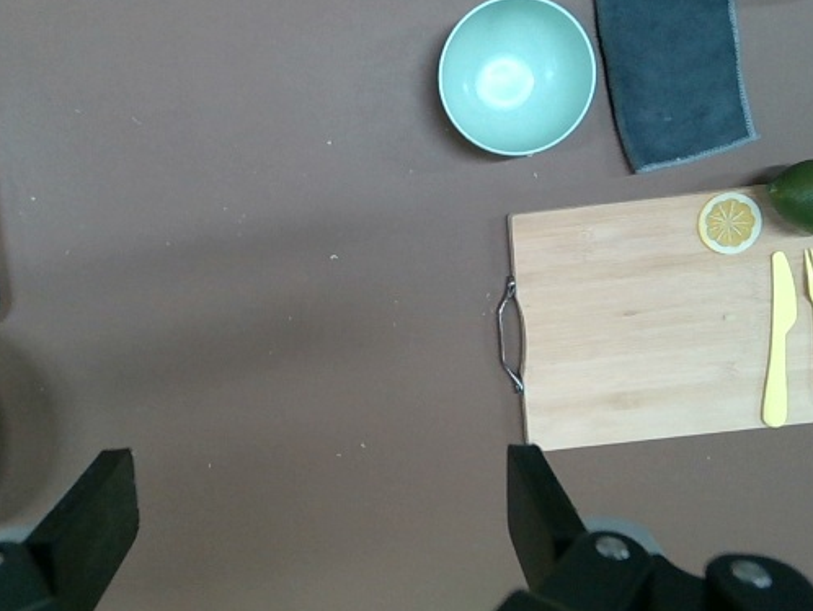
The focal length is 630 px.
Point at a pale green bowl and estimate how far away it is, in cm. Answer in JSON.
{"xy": [518, 75], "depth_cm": 57.3}
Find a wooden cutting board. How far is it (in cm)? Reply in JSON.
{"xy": [655, 321], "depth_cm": 60.4}
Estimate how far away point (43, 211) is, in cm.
59.9
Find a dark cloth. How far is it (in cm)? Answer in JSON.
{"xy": [666, 25], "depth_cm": 57.2}
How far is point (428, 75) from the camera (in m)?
0.582
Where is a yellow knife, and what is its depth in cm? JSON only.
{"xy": [779, 340], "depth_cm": 60.4}
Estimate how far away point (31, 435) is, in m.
0.629
